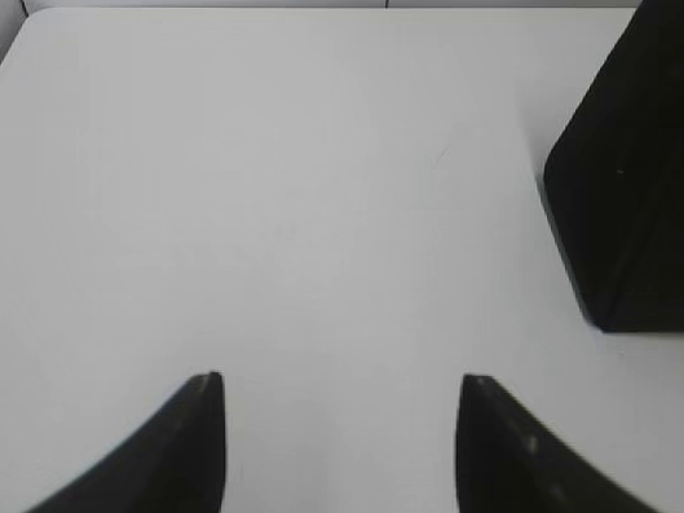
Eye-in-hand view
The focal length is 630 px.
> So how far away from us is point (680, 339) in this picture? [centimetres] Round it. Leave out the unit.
42
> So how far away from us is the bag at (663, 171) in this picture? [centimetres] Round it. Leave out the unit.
37
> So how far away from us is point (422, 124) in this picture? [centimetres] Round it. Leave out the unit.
57
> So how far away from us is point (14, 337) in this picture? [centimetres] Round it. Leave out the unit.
41
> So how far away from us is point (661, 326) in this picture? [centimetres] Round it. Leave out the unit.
42
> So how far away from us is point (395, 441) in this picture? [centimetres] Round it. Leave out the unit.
37
